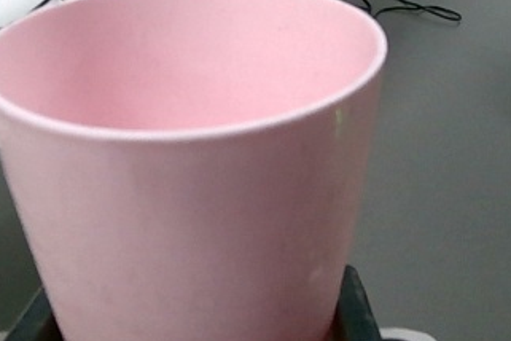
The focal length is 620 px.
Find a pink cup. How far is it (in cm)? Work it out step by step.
Position in the image: (196, 317)
Edges: (10, 185), (349, 242)
Span in pixels = √((349 − 10)² + (242 − 185)²) = 344 px
Physical span ≈ 5.7 cm
Depth = focal length × physical span / span in pixels = 620 × 5.7 / 344 = 10.3 cm
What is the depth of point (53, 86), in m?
0.121
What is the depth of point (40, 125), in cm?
8.2
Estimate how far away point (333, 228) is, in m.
0.101
